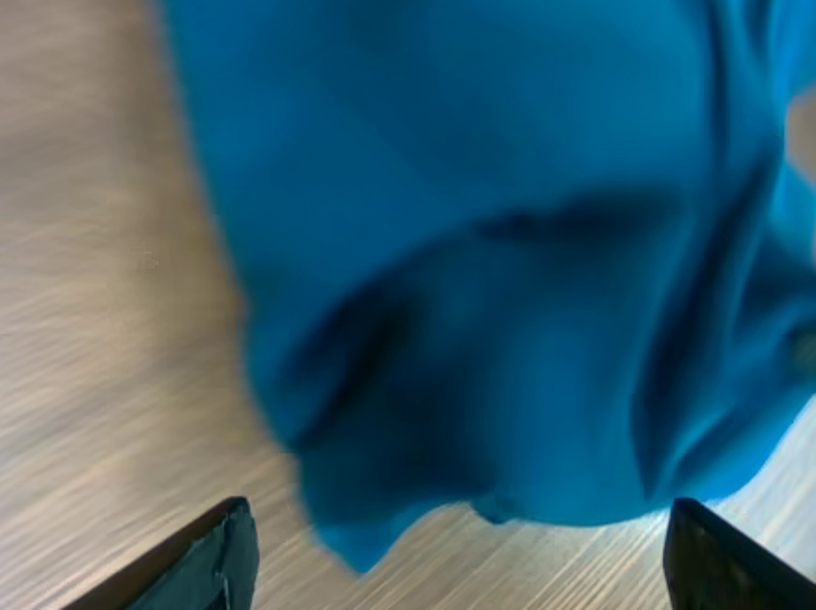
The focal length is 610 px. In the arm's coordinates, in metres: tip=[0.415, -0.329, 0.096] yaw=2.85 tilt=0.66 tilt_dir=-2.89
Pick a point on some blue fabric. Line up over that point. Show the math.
Blue fabric: pixel (516, 207)
Spot straight below the gripper: (270, 385)
Offset right in the picture ≈ 0.088 m
Offset up in the picture ≈ 0.055 m
Picture right, in the arm's axes = (cos(yaw), sin(yaw)) = (cos(2.85), sin(2.85)) = (-0.958, 0.287)
Picture up, in the arm's axes = (-sin(yaw), cos(yaw)) = (-0.287, -0.958)
Move = offset right · picture right + offset up · picture up = 0.088 · (-0.958, 0.287) + 0.055 · (-0.287, -0.958) = (-0.100, -0.027) m
New position = tip + move = (0.415, -0.329) + (-0.100, -0.027) = (0.315, -0.356) m
Distance to move = √((-0.100)² + (-0.027)²) = 0.104 m
Already lined up (within 0.02 m)? 0.104 ≥ 0.02, so no
